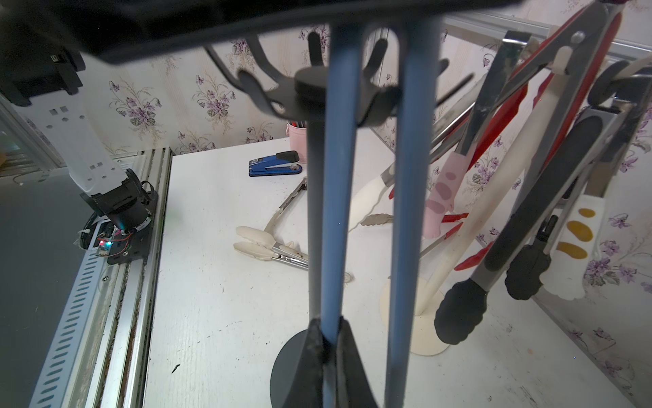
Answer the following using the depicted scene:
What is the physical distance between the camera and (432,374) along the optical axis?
0.375 metres

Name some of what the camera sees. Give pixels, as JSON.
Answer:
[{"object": "dark grey pole rack", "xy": [314, 211]}]

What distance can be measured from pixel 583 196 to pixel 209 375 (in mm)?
496

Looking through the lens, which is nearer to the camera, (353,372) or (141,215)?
(353,372)

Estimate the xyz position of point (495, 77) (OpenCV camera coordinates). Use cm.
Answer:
(12.3, -8.5, 16.7)

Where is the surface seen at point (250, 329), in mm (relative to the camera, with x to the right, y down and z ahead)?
(-137, 208, 404)

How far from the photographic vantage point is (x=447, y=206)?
22.8 cm

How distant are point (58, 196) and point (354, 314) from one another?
78.6 centimetres

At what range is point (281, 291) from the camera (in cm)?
45.1

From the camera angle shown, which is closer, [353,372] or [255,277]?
[353,372]

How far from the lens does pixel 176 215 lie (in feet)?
1.858

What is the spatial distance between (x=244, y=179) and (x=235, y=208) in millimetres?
111

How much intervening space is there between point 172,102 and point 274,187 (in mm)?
403

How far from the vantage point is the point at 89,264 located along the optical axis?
46.6 centimetres

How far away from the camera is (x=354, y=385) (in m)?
0.063

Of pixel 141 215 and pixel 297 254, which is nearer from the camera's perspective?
pixel 297 254

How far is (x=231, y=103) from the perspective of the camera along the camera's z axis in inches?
29.64

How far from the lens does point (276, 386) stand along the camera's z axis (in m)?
0.351
